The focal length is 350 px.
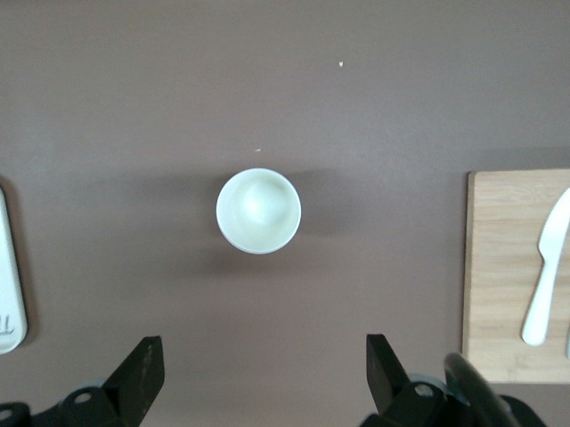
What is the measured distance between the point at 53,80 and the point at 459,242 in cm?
48.9

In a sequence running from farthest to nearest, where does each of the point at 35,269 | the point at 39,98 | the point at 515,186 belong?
1. the point at 35,269
2. the point at 39,98
3. the point at 515,186

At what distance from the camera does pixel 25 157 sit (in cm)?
39.8

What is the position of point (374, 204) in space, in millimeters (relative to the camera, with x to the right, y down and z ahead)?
(97, -12, 381)

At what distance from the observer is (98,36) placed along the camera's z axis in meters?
0.38

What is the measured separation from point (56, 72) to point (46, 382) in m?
0.38

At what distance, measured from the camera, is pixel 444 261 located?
38.4cm

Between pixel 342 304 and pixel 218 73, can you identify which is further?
pixel 342 304

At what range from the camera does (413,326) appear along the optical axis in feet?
1.30

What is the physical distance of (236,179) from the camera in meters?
0.31

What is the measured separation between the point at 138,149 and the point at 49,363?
0.29 m

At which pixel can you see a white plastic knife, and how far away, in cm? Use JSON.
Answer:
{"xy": [545, 285], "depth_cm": 36.3}

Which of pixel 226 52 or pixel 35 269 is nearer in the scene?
pixel 226 52

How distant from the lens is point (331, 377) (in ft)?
1.34

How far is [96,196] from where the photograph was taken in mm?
399

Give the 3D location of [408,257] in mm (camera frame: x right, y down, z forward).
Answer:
(136, 48, 386)

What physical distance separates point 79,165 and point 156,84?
0.427ft

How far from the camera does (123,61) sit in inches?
14.87
